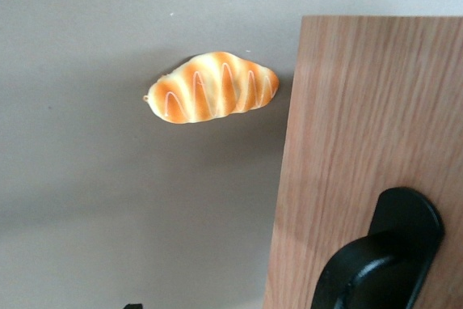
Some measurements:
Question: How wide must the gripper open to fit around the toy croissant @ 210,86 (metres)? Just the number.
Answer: 0.060

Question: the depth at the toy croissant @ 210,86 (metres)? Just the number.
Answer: 0.291

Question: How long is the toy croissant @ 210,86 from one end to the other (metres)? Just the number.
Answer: 0.133

